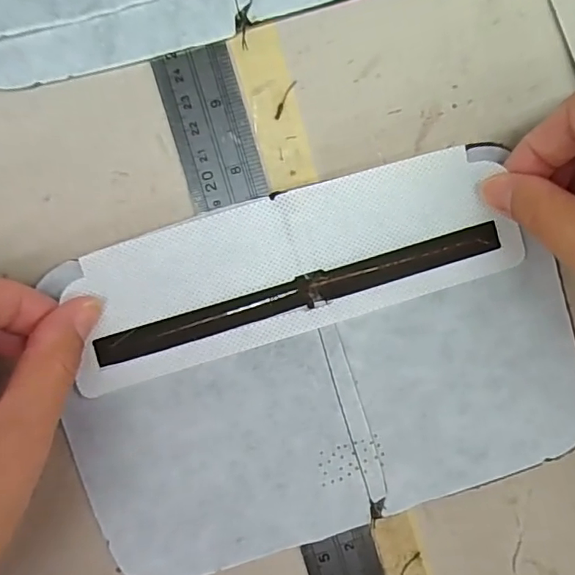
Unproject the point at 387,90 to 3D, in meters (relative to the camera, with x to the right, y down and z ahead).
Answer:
(0.039, -0.076, 0.205)

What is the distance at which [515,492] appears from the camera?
0.210 metres

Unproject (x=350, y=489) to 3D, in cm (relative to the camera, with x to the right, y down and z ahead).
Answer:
(2.5, 8.0, 20.5)

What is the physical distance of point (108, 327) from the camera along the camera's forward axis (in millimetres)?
201

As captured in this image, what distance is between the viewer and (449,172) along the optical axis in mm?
203

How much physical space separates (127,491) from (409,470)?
11.1 centimetres

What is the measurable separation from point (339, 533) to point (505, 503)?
0.227ft

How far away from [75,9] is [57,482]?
175 millimetres

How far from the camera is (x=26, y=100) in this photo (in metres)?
0.198

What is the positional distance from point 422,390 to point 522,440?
4.6 cm

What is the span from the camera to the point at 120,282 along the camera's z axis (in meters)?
0.201

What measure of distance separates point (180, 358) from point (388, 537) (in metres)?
0.111

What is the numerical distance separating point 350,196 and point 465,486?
0.406 feet

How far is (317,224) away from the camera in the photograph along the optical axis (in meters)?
0.203

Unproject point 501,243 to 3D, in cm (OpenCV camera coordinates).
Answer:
(8.5, -1.8, 20.7)

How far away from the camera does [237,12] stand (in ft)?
0.653

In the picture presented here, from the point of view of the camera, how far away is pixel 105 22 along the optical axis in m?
0.197

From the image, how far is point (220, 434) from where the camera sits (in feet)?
0.672
